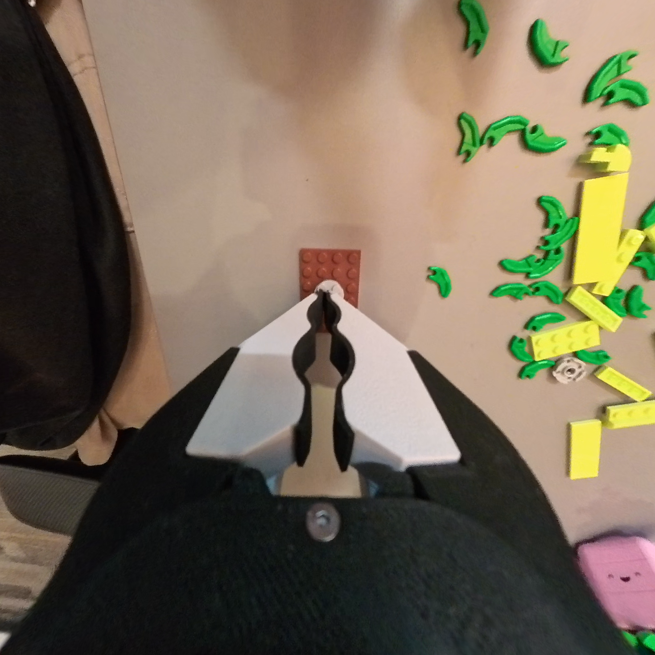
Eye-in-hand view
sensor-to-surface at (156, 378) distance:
23.3 centimetres
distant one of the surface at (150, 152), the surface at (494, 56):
the surface at (150, 152)
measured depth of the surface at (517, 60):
11.7 centimetres
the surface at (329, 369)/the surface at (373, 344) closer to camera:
the surface at (373, 344)
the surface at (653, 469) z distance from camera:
19.9 centimetres
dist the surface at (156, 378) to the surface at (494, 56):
28.0 centimetres
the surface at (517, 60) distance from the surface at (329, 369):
17.0 centimetres
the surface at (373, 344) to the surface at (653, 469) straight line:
24.2 centimetres
